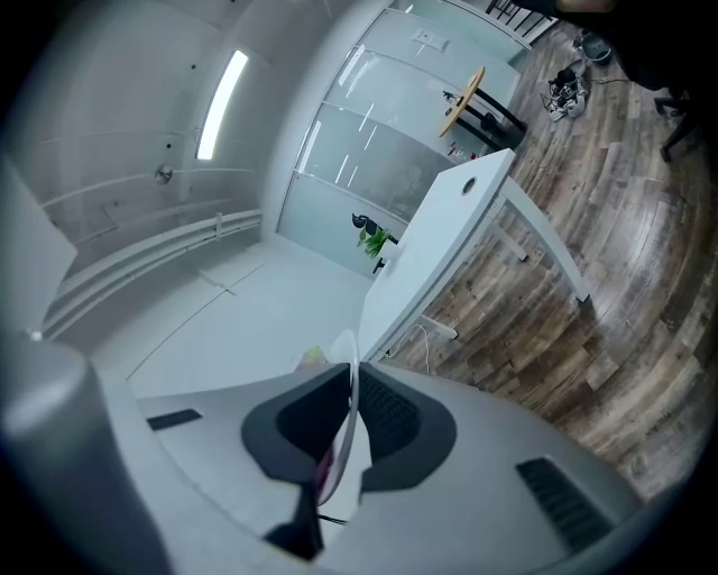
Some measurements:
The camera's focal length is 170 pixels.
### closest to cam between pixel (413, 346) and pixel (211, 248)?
Pixel (413, 346).

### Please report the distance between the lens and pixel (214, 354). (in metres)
1.18 m.

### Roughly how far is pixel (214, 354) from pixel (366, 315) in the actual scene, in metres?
1.42 m.

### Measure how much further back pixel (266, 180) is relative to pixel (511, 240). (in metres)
1.55 m.

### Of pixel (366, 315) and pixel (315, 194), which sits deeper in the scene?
Pixel (315, 194).

